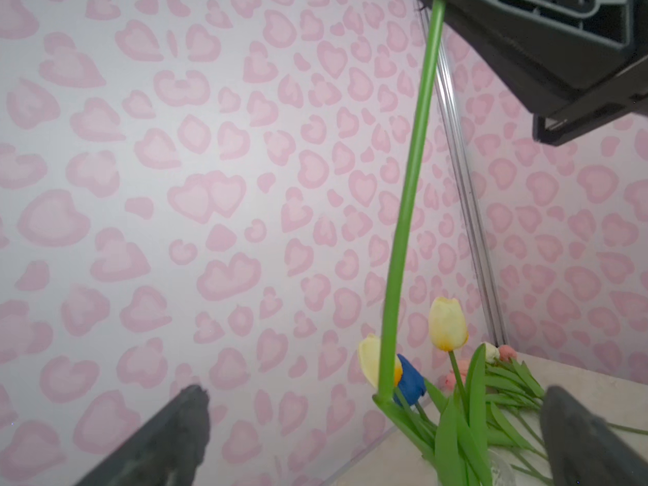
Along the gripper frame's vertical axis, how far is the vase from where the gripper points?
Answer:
Offset is 9.3 in down.
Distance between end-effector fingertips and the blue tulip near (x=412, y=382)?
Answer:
It measures 9.6 in.
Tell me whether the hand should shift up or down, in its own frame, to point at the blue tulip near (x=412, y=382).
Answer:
In the gripper's own frame, pointing straight at the blue tulip near (x=412, y=382) requires the gripper to move down.
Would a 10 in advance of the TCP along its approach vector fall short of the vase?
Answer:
Nope
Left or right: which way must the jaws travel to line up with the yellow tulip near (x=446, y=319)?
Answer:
Right, no doubt.
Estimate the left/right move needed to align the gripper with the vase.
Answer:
It comes to 4.5 in to the right.
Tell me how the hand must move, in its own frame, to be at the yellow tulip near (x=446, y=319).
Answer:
The gripper should go 2.8 in to the right, 5.4 in down and 6.8 in forward.
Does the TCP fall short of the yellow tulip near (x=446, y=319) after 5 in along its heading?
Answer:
Yep
